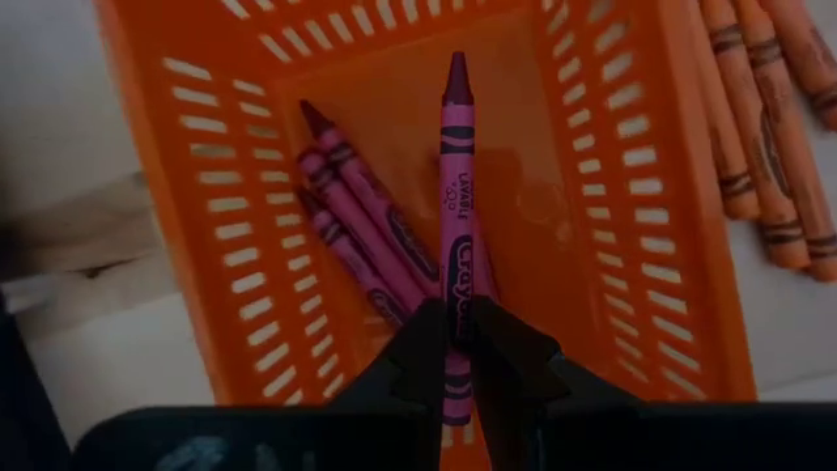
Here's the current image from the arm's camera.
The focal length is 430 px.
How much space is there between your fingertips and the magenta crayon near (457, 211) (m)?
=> That's about 0.03 m.
